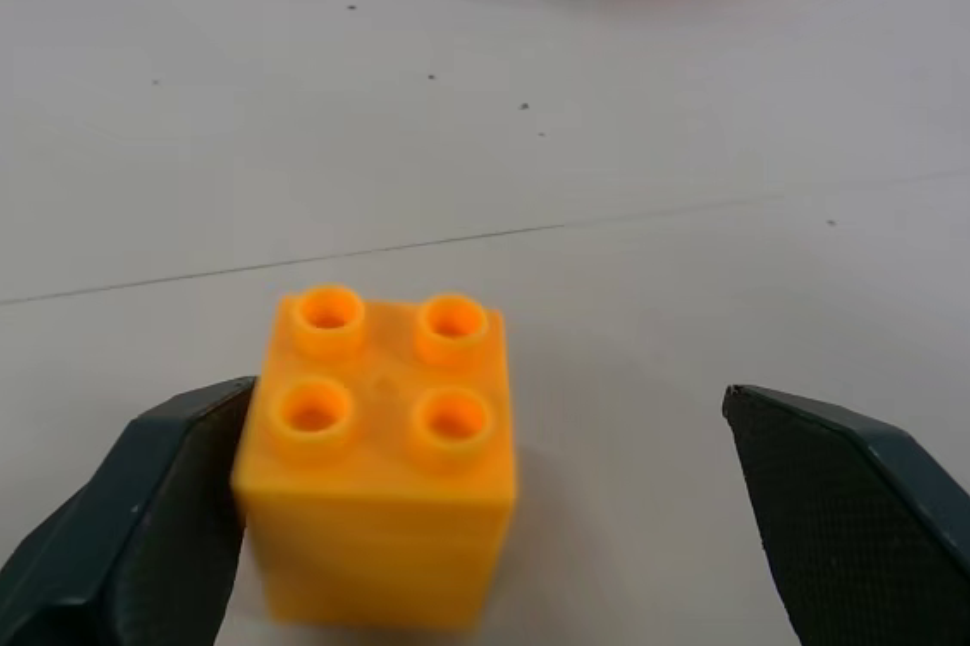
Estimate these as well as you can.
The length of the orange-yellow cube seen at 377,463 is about five centimetres.
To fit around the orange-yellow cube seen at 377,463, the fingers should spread three centimetres.
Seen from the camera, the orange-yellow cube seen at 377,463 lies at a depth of eight centimetres.
